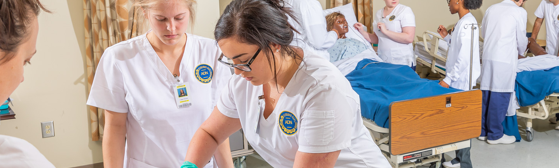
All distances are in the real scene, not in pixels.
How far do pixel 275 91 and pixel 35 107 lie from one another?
2.74 metres

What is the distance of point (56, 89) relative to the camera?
344cm

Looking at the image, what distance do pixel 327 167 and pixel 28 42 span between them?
27.8 inches

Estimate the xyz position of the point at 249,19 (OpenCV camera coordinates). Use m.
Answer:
(-0.07, -0.16, 1.13)

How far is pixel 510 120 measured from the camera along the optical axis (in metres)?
4.16

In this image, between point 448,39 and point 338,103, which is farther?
point 448,39

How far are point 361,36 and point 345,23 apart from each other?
0.25m

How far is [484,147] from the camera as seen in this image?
4.04 metres

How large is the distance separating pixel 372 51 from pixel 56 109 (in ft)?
8.99

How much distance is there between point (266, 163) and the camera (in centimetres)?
384

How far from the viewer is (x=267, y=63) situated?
1189mm

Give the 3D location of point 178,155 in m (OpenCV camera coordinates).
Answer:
(-0.35, 0.25, 1.59)

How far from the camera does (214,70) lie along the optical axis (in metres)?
1.63

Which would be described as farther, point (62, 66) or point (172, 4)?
point (62, 66)

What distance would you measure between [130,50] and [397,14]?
10.3 ft

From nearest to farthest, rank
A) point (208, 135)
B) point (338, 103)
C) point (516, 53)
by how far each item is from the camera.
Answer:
1. point (338, 103)
2. point (208, 135)
3. point (516, 53)

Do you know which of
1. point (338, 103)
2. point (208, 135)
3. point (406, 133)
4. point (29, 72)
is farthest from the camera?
point (29, 72)

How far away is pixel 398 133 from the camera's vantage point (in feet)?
9.06

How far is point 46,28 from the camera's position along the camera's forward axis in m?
3.33

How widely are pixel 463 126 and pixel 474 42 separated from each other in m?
1.05

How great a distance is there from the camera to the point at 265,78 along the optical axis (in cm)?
122

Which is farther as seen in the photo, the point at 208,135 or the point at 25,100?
the point at 25,100

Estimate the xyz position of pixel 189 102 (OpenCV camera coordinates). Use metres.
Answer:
(-0.30, 0.06, 1.56)
